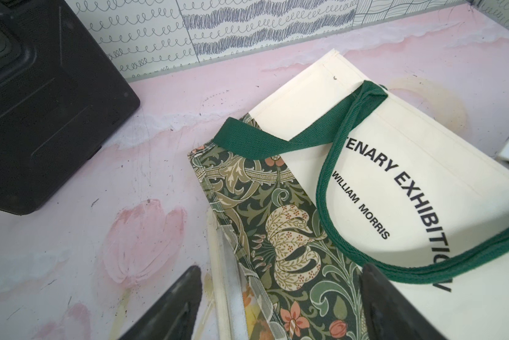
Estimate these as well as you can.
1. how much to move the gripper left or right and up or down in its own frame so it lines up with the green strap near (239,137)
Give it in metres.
Shift 0.060 metres left and 0.021 metres down.
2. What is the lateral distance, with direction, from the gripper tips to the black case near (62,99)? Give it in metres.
Roughly 0.302 metres left.
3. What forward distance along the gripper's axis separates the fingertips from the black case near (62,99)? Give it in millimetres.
Around 228 millimetres forward.
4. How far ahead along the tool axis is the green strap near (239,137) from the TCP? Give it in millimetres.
Around 215 millimetres forward.
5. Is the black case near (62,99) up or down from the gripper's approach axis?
The gripper should go up.
